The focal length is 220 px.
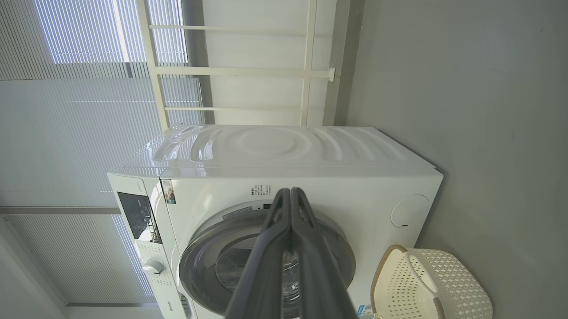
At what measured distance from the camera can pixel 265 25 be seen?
1085 millimetres

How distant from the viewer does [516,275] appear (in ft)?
1.16

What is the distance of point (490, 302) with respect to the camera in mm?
378

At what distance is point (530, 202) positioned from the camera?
33.6cm
